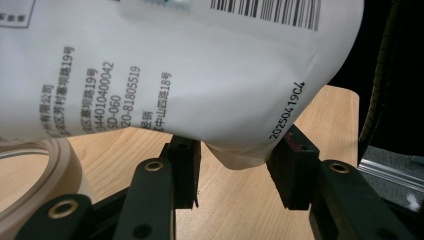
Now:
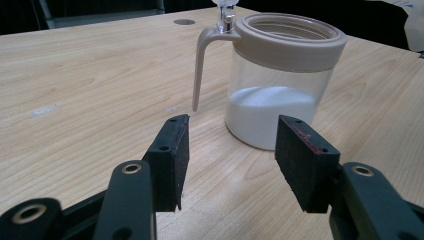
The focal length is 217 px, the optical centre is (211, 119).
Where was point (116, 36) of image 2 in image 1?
out of view
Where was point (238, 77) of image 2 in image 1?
out of view
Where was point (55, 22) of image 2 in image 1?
out of view
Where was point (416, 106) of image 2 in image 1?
hidden
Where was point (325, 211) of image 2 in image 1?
on the gripper
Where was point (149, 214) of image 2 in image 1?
on the gripper
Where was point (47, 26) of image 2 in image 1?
out of view
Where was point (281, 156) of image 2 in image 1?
on the gripper
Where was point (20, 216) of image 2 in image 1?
on the gripper
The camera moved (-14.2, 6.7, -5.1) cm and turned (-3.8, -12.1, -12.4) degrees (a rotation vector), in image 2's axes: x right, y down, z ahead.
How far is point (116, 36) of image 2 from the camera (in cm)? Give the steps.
Match in image 1: out of view, so can't triangulate
Depth ≈ 38.7 cm
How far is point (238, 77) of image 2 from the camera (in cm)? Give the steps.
Match in image 1: out of view, so can't triangulate
Depth ≈ 16.8 cm
